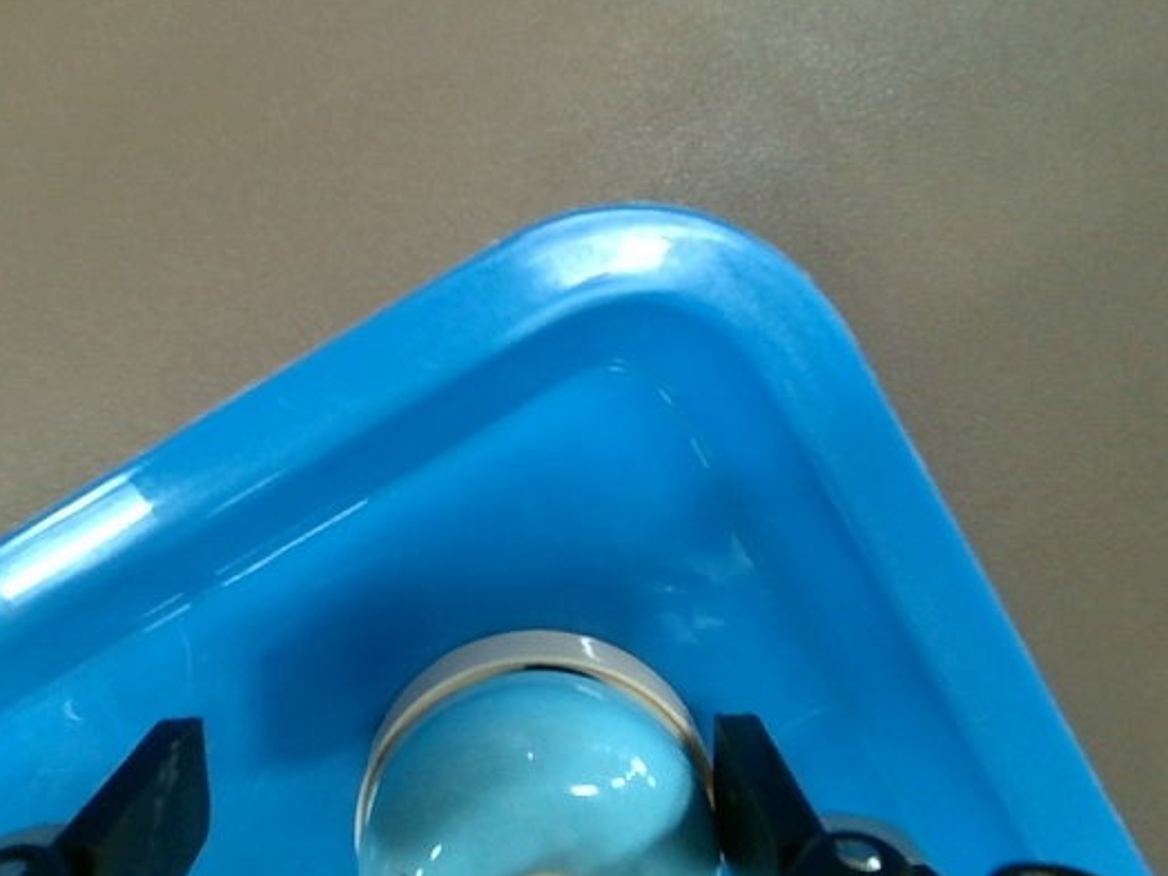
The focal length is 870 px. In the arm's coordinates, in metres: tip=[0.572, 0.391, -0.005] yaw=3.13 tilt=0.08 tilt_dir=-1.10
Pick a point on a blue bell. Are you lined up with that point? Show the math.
Blue bell: pixel (544, 805)
Spot straight below the gripper: (458, 732)
Error right in the image ≈ 0.016 m
Error up in the image ≈ 0.006 m (measured in the arm's xy plane; from this camera angle, the point appears below the landing spot)
Image right, in the arm's axes = (cos(yaw), sin(yaw)) = (cos(3.13), sin(3.13)) = (-1.000, 0.012)
Image up, in the arm's axes = (-sin(yaw), cos(yaw)) = (-0.012, -1.000)
Move = error right * image right + error up * image up = 0.016 * (-1.000, 0.012) + 0.006 * (-0.012, -1.000) = (-0.016, -0.006) m
Target = tip + move = (0.572, 0.391) + (-0.016, -0.006) = (0.556, 0.385) m
Length of the move = sqrt((-0.016)^2 + (-0.006)^2) = 0.017 m
Lined up (within 0.02 m)? 0.017 < 0.02, so yes
